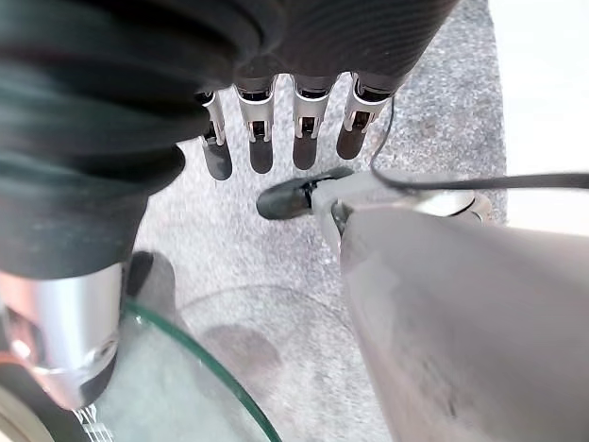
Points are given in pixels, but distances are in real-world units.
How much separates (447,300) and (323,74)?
0.117 m

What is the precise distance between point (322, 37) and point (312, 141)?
0.096 metres

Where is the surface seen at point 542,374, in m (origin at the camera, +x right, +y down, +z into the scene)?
(0.082, 0.051, 0.103)

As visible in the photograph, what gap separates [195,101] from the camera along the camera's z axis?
2.38 inches

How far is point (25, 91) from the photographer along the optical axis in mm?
34

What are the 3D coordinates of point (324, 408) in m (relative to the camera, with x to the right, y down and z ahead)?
(0.069, 0.440, 0.699)

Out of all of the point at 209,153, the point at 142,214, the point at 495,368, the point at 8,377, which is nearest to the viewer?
the point at 142,214

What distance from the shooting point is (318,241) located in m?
0.619

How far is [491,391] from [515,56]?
0.642 metres

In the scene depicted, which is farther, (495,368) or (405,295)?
(405,295)

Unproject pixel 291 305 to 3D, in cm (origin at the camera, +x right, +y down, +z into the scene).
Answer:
(-0.7, 18.5, 65.0)

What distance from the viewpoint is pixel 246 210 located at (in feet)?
1.989

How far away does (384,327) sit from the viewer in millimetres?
157

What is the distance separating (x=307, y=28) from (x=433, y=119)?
0.590 meters

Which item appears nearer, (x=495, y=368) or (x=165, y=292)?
(x=495, y=368)

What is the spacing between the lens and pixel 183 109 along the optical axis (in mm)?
55

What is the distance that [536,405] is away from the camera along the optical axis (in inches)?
3.77

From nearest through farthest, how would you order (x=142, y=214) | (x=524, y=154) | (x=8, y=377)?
(x=142, y=214)
(x=8, y=377)
(x=524, y=154)

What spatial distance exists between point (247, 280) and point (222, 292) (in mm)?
64

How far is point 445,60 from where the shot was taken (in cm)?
55.8

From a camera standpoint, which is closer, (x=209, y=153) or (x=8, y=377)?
(x=209, y=153)

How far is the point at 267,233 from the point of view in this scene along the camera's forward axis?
24.28 inches

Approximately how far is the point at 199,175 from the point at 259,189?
12.0 centimetres
